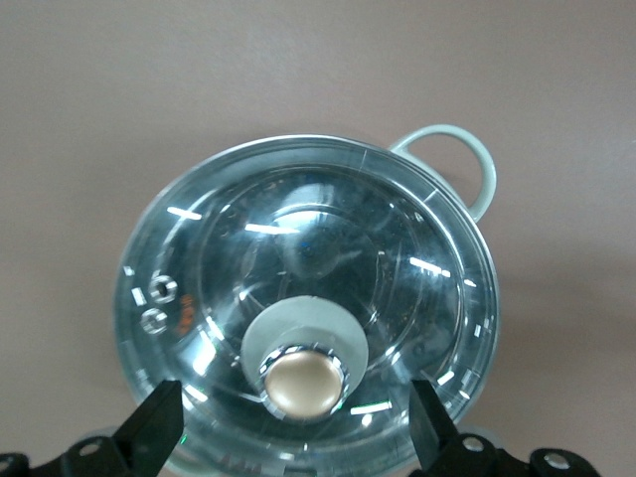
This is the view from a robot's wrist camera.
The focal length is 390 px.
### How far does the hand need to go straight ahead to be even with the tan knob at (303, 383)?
Approximately 13 millimetres.

